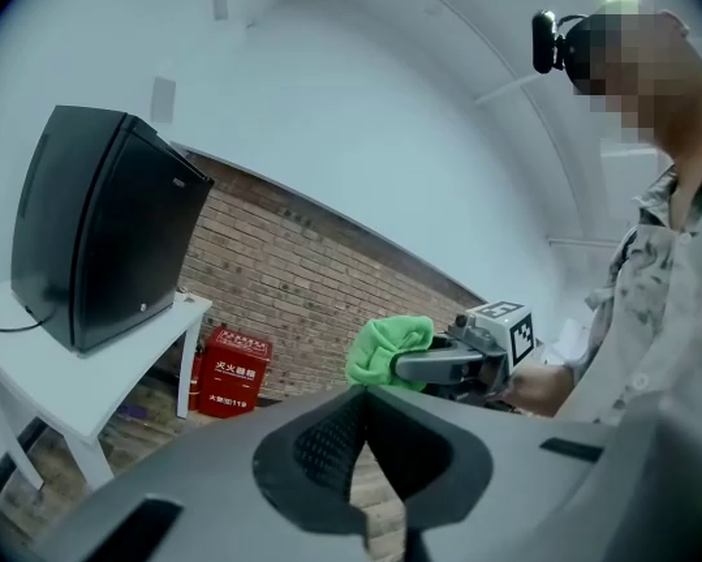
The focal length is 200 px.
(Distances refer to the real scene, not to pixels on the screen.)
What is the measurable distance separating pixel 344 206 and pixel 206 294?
0.962 meters

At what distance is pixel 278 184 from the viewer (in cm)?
95.9

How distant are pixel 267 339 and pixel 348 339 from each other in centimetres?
56.1

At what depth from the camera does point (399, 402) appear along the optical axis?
0.083 m

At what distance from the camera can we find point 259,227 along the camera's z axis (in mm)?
1086

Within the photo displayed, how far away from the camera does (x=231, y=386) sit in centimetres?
96.7

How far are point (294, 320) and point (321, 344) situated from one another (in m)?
0.263

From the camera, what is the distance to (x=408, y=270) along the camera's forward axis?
4.845 ft

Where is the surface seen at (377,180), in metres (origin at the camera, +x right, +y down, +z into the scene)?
(0.155, -0.620, 1.133)

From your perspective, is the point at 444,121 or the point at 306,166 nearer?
the point at 306,166

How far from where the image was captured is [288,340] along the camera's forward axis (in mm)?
1249

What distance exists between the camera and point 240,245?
3.490ft

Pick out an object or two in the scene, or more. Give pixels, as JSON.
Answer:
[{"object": "fridge", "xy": [98, 240]}]

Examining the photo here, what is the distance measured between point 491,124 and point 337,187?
187.3 centimetres

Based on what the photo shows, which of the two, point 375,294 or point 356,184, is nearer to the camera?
point 356,184

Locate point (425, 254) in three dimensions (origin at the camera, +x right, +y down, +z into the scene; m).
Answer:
(0.542, -0.193, 1.375)

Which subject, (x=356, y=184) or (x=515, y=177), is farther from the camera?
(x=515, y=177)

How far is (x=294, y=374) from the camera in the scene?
4.275 feet
